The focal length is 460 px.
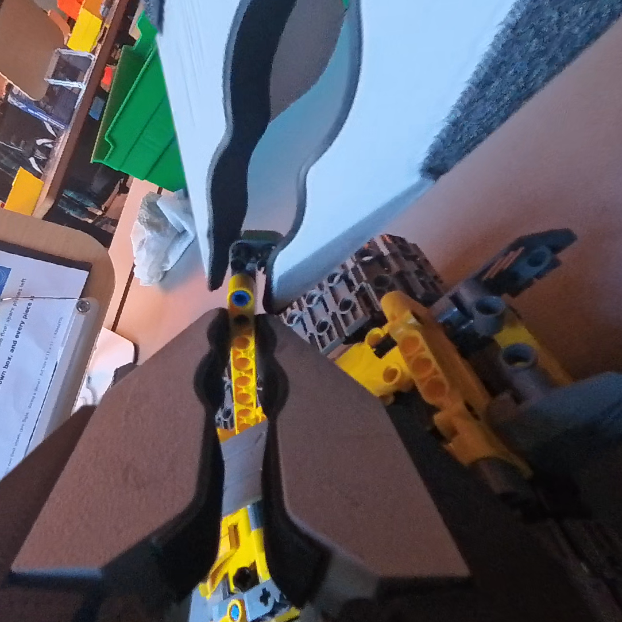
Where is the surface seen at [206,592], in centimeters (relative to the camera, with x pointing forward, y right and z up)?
(14.2, -3.6, -9.5)

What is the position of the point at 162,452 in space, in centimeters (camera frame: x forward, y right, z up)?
(7.8, -2.7, -2.6)

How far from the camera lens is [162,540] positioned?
0.062 meters

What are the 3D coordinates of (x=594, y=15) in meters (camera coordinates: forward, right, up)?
(0.074, 0.037, 0.039)

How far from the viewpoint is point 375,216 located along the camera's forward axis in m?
0.105

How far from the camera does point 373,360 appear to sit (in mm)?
143

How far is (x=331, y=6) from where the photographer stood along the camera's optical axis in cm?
13.3

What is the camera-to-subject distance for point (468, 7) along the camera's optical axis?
7.9 cm

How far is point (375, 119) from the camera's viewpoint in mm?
93

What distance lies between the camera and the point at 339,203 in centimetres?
10.5

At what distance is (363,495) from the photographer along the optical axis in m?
0.075

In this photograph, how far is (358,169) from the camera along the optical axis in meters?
0.099
